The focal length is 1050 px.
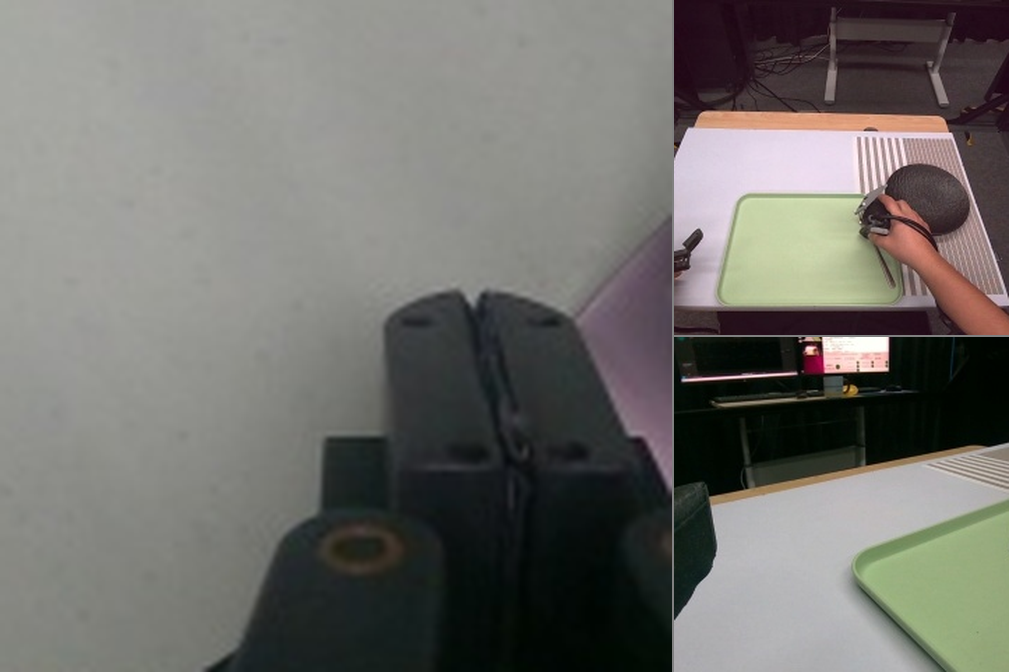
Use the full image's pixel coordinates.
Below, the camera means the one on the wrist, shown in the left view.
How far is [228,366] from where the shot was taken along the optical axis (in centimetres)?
11.5

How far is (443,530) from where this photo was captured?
0.255 ft

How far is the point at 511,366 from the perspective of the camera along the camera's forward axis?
0.284 feet

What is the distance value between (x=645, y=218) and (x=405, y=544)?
0.060 metres

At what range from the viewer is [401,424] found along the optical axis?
0.268ft

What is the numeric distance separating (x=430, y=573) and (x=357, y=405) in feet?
0.133

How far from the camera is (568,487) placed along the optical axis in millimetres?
76

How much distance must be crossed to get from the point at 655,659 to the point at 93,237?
0.250ft

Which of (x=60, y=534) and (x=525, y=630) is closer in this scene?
(x=525, y=630)

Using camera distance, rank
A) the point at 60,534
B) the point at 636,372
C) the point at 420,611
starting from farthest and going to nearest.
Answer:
1. the point at 60,534
2. the point at 636,372
3. the point at 420,611

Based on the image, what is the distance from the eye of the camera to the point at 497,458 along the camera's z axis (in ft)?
0.254

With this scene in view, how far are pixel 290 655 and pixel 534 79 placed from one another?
78 millimetres

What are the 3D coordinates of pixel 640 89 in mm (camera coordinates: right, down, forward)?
(35, -28, 118)

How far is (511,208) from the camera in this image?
11.7 centimetres

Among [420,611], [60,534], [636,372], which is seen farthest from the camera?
[60,534]

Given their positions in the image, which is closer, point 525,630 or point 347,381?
point 525,630

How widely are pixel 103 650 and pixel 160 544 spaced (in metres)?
0.012

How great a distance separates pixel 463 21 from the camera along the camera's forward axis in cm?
11.9

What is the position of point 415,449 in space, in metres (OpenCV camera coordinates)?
(0.006, 0.008, 0.079)

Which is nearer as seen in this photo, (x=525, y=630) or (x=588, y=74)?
(x=525, y=630)

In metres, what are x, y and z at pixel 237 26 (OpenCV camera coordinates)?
(-0.011, -0.035, 0.119)

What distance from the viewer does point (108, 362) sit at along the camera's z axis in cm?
11.5

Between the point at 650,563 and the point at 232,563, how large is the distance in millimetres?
55
